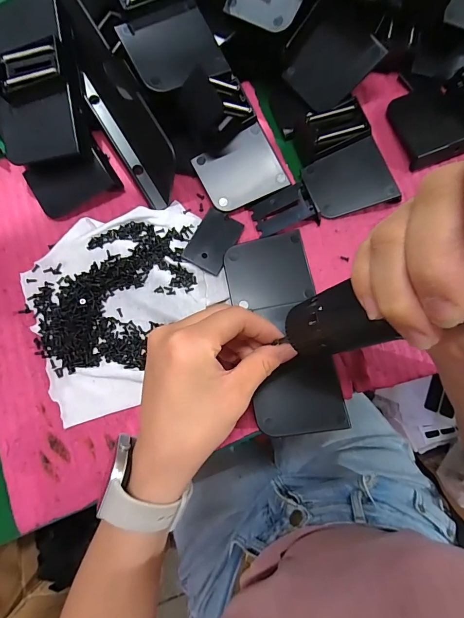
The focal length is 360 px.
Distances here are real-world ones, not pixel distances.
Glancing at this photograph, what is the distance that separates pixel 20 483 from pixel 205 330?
219 millimetres

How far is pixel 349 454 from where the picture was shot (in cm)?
47.9

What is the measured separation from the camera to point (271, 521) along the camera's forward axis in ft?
1.358

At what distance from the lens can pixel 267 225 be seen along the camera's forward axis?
329 millimetres

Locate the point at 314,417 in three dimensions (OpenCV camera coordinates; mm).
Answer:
(65, 85, 277)

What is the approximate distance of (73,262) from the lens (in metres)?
0.323

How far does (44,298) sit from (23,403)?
0.299 ft

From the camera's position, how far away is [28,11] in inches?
12.33

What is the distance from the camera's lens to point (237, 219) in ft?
1.095

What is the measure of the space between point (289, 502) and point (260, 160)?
14.69 inches

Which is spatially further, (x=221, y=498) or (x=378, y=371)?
(x=221, y=498)

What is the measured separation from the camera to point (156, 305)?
313 millimetres

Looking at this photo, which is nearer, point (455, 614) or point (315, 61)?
point (455, 614)

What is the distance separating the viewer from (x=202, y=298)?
31.1cm

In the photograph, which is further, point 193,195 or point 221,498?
point 221,498

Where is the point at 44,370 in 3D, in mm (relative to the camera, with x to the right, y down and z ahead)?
(-161, 53, 306)

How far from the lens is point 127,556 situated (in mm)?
223

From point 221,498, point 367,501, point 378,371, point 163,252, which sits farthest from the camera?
point 221,498

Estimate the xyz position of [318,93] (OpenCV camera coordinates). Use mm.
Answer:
(81, -204, 336)

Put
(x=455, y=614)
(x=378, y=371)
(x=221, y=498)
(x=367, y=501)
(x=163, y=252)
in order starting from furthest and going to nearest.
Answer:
(x=221, y=498), (x=367, y=501), (x=163, y=252), (x=378, y=371), (x=455, y=614)

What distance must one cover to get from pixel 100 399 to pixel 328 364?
19.0cm

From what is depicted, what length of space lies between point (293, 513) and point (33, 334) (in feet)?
1.087

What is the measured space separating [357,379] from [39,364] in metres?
0.271
